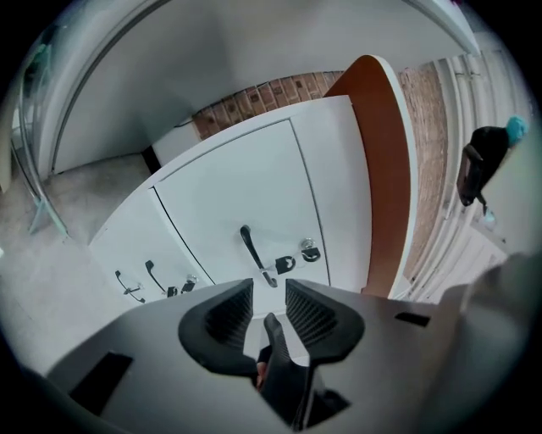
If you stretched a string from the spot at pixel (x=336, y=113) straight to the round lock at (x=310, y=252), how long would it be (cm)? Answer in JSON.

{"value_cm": 16.4}

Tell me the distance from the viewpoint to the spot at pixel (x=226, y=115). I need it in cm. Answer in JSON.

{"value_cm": 51.7}

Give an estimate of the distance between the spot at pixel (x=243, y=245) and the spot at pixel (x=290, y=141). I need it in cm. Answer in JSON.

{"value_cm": 13.4}

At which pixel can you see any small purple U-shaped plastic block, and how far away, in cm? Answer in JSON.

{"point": null, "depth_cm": null}

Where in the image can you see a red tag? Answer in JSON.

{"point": null}

